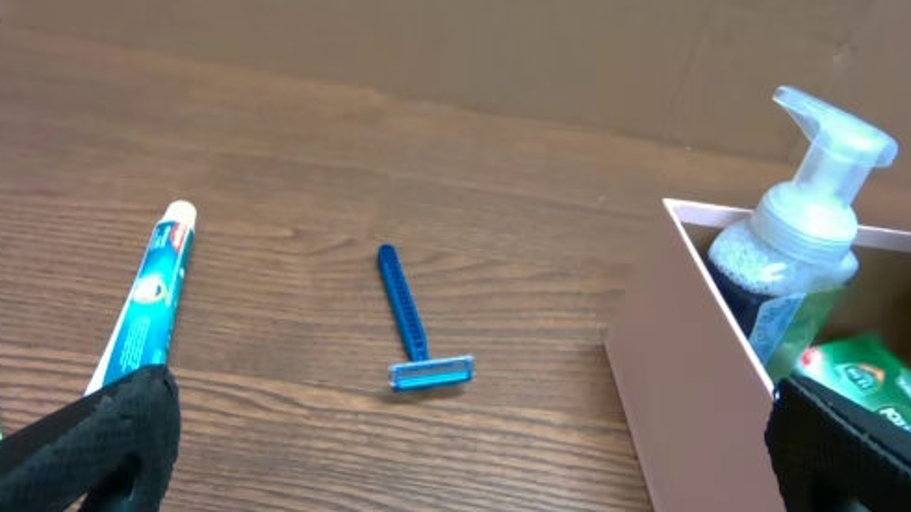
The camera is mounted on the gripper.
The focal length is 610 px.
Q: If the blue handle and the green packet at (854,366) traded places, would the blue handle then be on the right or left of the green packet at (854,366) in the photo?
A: right
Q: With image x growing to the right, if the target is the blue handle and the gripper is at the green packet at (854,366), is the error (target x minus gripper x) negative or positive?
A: negative
